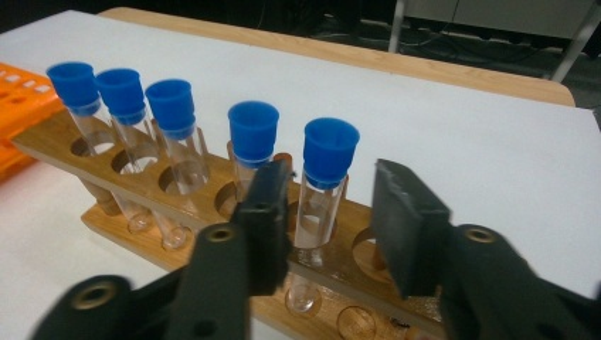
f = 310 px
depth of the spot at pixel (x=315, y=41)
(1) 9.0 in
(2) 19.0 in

2

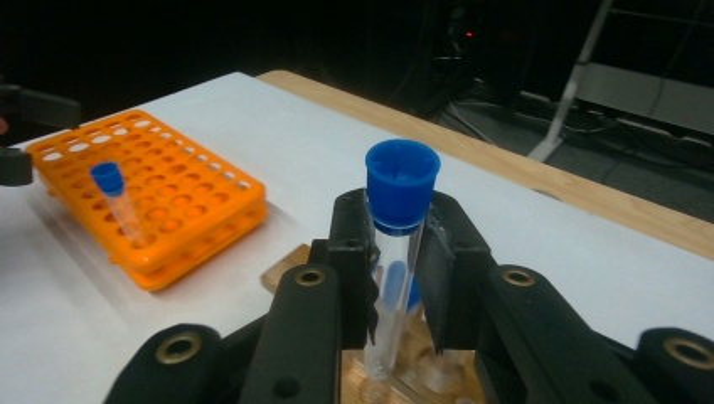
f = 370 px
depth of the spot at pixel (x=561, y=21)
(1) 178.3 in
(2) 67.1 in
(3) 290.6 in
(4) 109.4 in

2

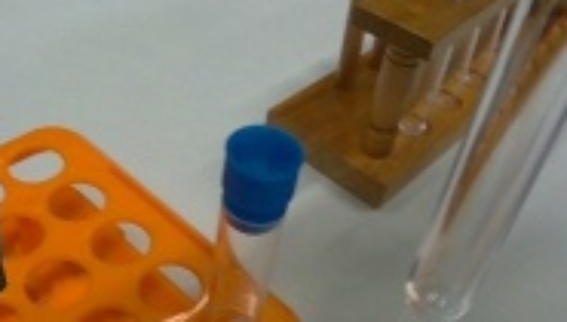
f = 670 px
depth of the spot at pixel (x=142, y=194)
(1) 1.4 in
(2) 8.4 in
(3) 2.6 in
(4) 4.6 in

2

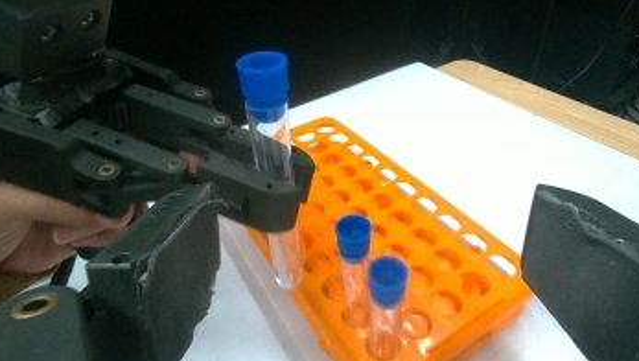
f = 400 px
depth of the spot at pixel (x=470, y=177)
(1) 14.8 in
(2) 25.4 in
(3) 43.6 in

1

